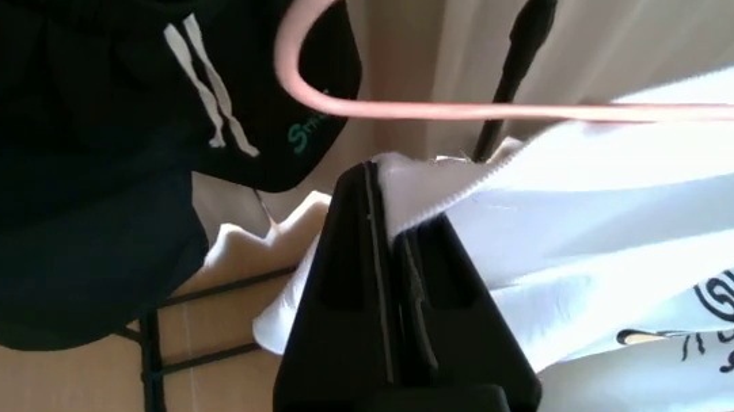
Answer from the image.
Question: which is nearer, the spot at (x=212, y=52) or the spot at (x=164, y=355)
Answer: The spot at (x=212, y=52).

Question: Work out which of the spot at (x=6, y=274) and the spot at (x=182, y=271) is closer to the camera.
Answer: The spot at (x=6, y=274).

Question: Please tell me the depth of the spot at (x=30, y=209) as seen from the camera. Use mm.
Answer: Roughly 291mm.

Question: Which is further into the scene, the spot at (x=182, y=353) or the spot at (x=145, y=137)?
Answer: The spot at (x=182, y=353).

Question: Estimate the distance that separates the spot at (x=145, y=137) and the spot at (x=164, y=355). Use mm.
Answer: Roughly 900mm.

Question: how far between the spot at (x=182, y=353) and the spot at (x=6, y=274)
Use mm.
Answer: Roughly 840mm.

